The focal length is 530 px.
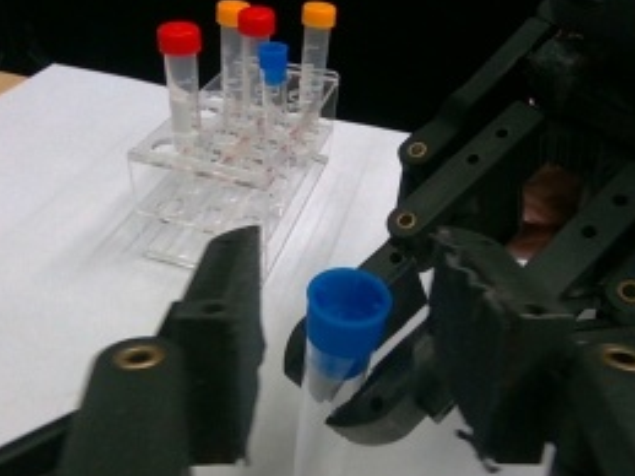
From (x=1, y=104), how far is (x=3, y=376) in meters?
0.305

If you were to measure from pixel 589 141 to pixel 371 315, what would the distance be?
2.99 inches

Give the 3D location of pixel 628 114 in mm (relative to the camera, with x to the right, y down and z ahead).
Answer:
(74, -29, 129)

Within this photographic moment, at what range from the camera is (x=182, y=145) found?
292 mm

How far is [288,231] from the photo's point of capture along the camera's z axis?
354 mm

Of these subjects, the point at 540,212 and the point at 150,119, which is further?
the point at 150,119

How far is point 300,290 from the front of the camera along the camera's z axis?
0.314m

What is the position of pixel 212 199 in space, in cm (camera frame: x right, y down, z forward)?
(-6.7, -2.4, 33.8)

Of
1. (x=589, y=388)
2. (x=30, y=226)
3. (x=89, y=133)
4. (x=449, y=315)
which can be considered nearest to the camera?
(x=589, y=388)

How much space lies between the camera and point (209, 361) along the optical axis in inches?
2.90

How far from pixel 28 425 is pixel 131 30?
1.019m

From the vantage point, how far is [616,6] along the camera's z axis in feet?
0.402

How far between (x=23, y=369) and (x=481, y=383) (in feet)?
0.804

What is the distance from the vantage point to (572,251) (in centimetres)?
11.8

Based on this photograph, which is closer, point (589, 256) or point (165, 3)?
point (589, 256)

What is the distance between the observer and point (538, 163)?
0.154 metres

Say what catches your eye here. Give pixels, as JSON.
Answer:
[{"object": "blue cap", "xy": [346, 312]}]

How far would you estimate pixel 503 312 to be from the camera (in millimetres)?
72
